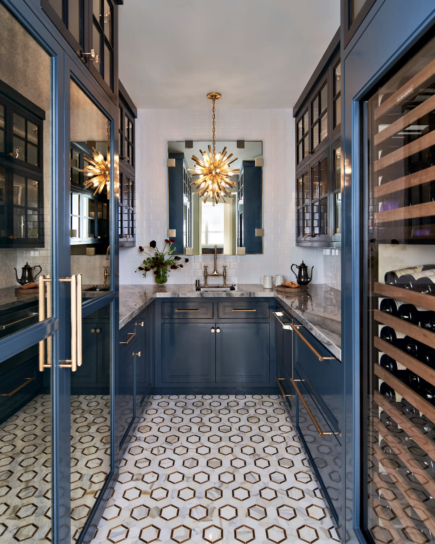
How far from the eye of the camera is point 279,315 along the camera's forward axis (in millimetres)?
3014

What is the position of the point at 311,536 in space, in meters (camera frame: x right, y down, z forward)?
(0.45, 1.27, 1.70)

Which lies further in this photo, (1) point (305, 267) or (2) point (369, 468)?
(1) point (305, 267)

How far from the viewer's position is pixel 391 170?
109cm

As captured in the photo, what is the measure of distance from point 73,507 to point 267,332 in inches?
89.3

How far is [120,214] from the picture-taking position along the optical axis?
3.38 metres

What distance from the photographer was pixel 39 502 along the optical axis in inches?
42.7

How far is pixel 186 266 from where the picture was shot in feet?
13.3

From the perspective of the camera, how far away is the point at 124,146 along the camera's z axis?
344cm

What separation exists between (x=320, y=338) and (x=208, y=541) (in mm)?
1103

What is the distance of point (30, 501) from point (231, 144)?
12.1ft

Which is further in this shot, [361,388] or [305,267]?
[305,267]

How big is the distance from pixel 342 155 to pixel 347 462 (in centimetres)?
126

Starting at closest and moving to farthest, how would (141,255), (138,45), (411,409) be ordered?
1. (411,409)
2. (138,45)
3. (141,255)

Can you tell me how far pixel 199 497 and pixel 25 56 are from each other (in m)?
2.16

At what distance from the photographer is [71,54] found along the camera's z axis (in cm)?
131

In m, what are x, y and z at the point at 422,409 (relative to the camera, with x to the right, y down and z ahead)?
(0.53, 0.36, 0.92)

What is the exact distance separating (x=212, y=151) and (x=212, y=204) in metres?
0.59

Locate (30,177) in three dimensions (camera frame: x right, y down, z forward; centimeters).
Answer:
(-54, -27, 102)

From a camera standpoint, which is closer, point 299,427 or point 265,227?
point 299,427

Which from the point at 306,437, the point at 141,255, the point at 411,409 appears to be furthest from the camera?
the point at 141,255

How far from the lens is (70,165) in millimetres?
1322

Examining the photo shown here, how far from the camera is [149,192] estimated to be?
4.00 m
